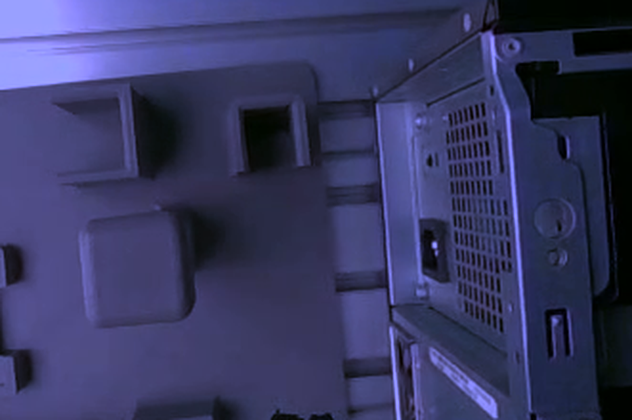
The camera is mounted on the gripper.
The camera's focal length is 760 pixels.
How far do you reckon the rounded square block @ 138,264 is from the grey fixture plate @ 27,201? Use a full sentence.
Going straight from the rounded square block @ 138,264 to the grey fixture plate @ 27,201 covers 15.7cm.

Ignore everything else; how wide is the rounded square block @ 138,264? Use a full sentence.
The estimated width of the rounded square block @ 138,264 is 3.0cm.

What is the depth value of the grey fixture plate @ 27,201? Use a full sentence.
In camera coordinates, the grey fixture plate @ 27,201 has a depth of 34.2cm.

